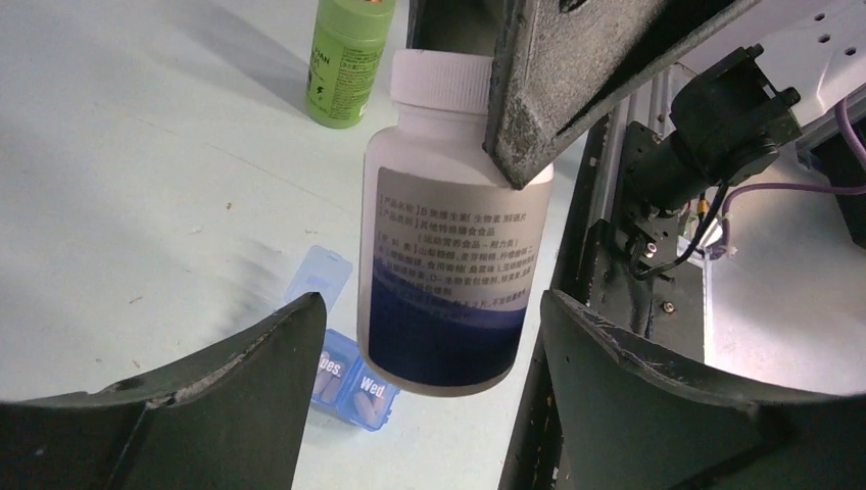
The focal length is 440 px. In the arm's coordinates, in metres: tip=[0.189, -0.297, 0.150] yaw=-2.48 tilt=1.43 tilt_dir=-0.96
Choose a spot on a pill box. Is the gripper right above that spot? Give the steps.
Pill box: at (352, 395)
Going straight down, the gripper lands at: (431, 301)
Error right in the picture ~ -0.005 m
Error up in the picture ~ -0.005 m
Picture right, in the arm's axes = (cos(yaw), sin(yaw)) = (cos(-2.48), sin(-2.48)) = (-0.789, -0.614)
Picture up, in the arm's axes = (-sin(yaw), cos(yaw)) = (0.614, -0.789)
Move = error right * picture right + error up * picture up = -0.005 * (-0.789, -0.614) + (-0.005) * (0.614, -0.789) = (0.001, 0.007) m
New position = tip + move = (0.189, -0.297) + (0.001, 0.007) = (0.190, -0.290) m
Distance to move = sqrt(0.001**2 + 0.007**2) = 0.007 m
Lined up (within 0.02 m)? 0.007 < 0.02, so yes
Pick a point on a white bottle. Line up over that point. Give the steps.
White bottle: at (452, 227)
Going straight down, the gripper lands at: (431, 301)
Error right in the picture ~ -0.013 m (measured in the arm's xy plane; from this camera angle, the point appears right of the landing spot)
Error up in the picture ~ -0.007 m (measured in the arm's xy plane; from this camera angle, the point appears above the landing spot)
Picture right, in the arm's axes = (cos(yaw), sin(yaw)) = (cos(-2.48), sin(-2.48)) = (-0.789, -0.614)
Picture up, in the arm's axes = (-sin(yaw), cos(yaw)) = (0.614, -0.789)
Move = error right * picture right + error up * picture up = -0.013 * (-0.789, -0.614) + (-0.007) * (0.614, -0.789) = (0.006, 0.014) m
New position = tip + move = (0.189, -0.297) + (0.006, 0.014) = (0.195, -0.283) m
Distance to move = sqrt(0.006**2 + 0.014**2) = 0.015 m
Lined up before moving (within 0.02 m)? 0.015 < 0.02, so yes
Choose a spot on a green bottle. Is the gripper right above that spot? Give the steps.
Green bottle: at (352, 20)
Going straight down, the gripper lands at: (431, 301)
Error right in the picture ~ -0.039 m
Error up in the picture ~ 0.207 m
Picture right, in the arm's axes = (cos(yaw), sin(yaw)) = (cos(-2.48), sin(-2.48)) = (-0.789, -0.614)
Picture up, in the arm's axes = (-sin(yaw), cos(yaw)) = (0.614, -0.789)
Move = error right * picture right + error up * picture up = -0.039 * (-0.789, -0.614) + 0.207 * (0.614, -0.789) = (0.158, -0.139) m
New position = tip + move = (0.189, -0.297) + (0.158, -0.139) = (0.347, -0.436) m
Distance to move = sqrt(0.158**2 + (-0.139)**2) = 0.210 m
Lined up (within 0.02 m)? 0.210 >= 0.02, so no
